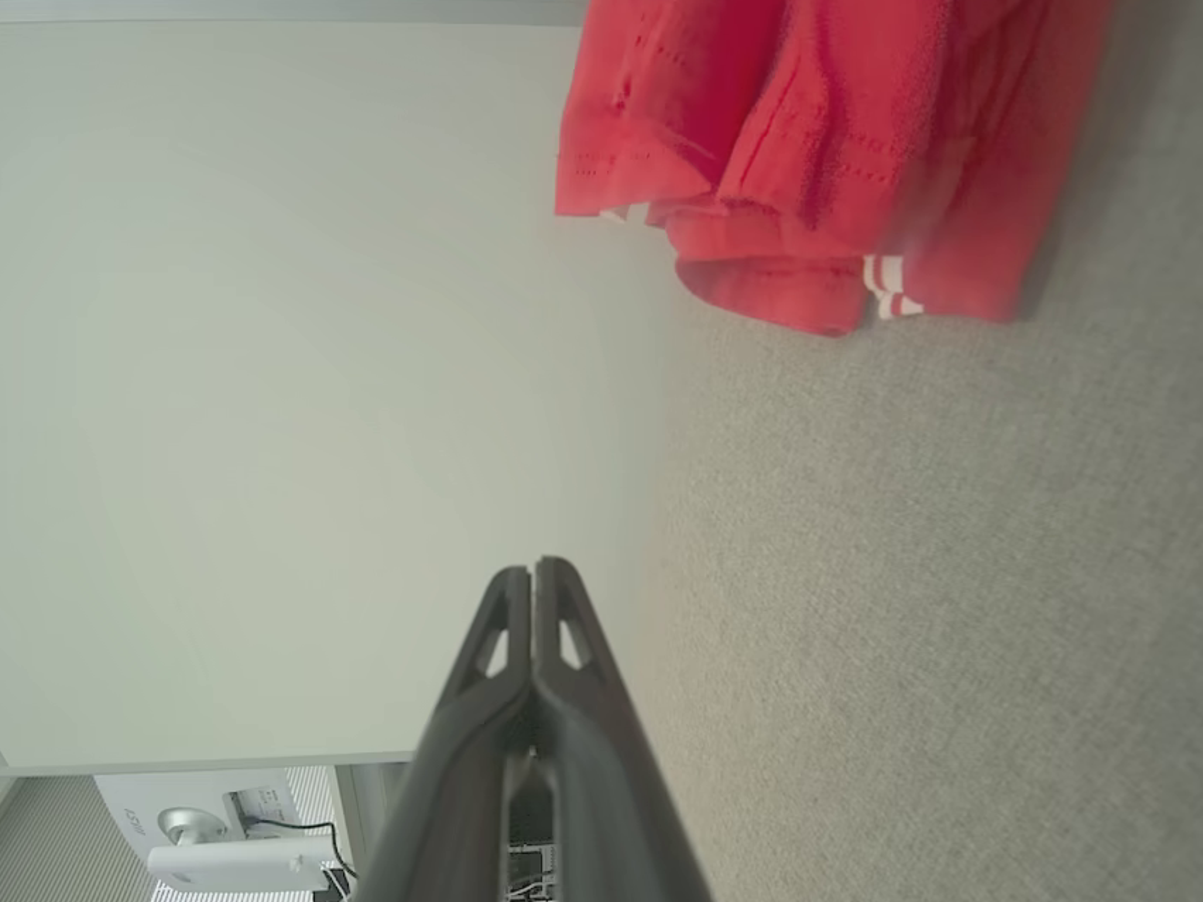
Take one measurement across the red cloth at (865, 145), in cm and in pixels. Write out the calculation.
True size ≈ 14.7 cm
Edges: (561, 145), (1072, 145)
Size in pixels = 1072 − 561 = 511 px
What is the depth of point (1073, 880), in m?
0.148
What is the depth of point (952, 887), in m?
0.183
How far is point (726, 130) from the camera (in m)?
0.173
